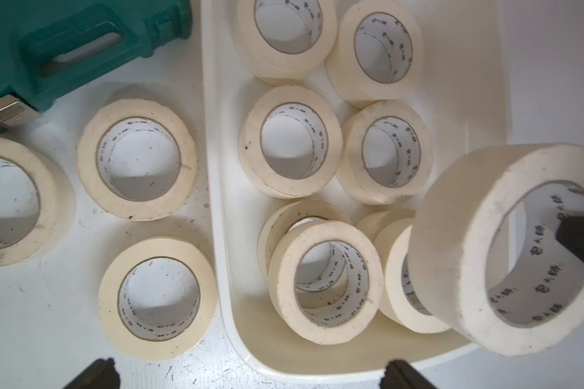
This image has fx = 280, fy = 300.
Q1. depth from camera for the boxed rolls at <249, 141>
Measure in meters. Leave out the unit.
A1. 0.297

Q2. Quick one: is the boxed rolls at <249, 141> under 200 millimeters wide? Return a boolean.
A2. true

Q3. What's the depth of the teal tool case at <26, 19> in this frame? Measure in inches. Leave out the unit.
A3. 9.7

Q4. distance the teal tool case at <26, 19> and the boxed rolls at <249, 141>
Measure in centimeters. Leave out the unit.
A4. 22.2

